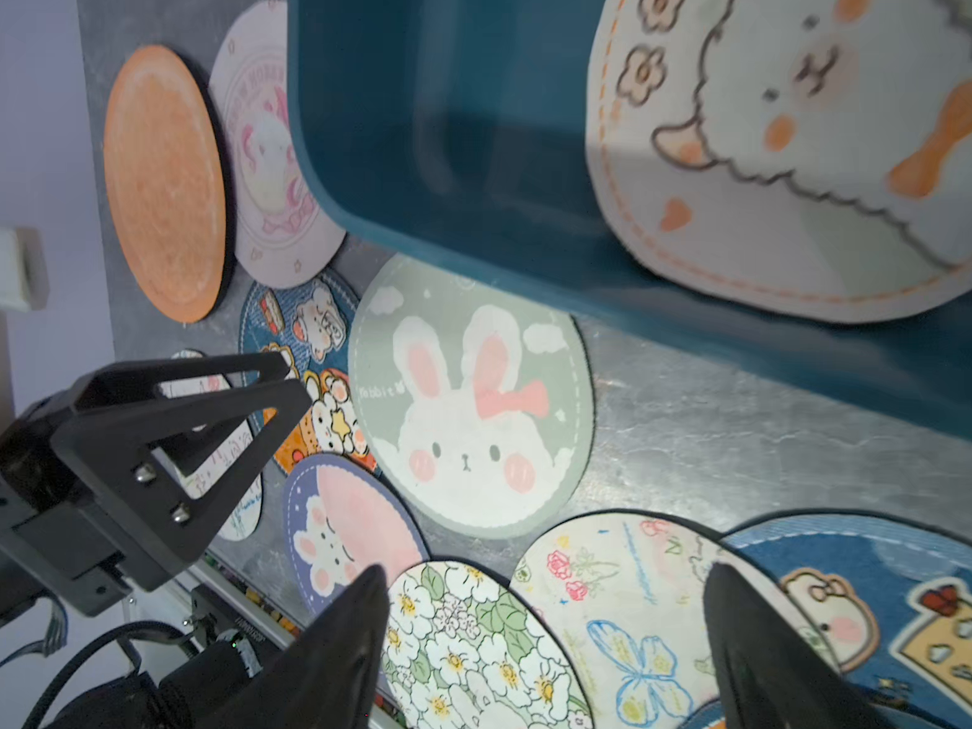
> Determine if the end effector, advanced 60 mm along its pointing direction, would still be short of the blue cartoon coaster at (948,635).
no
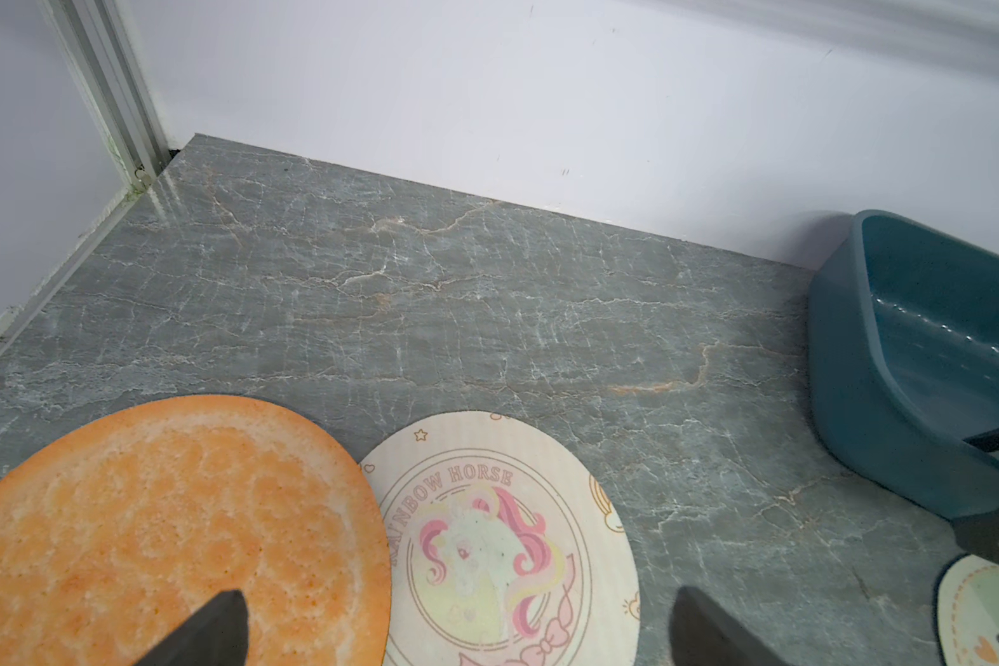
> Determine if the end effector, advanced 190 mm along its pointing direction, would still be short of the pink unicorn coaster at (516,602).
no
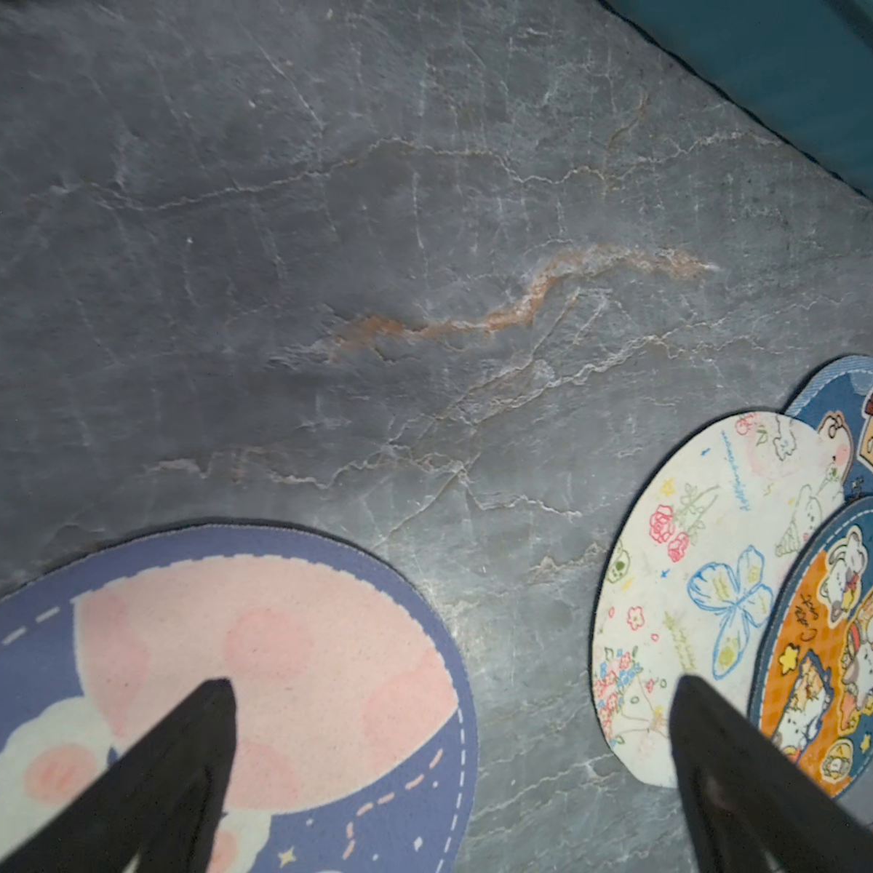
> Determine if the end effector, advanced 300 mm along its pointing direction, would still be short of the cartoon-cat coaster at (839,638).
no
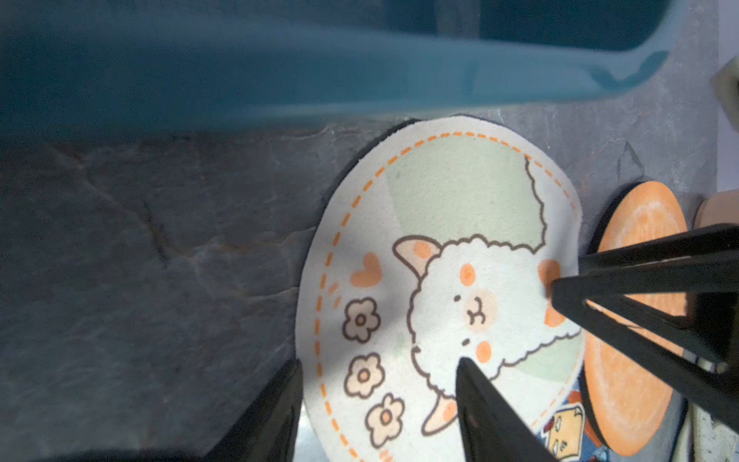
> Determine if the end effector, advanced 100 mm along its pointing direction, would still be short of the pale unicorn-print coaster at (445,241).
no
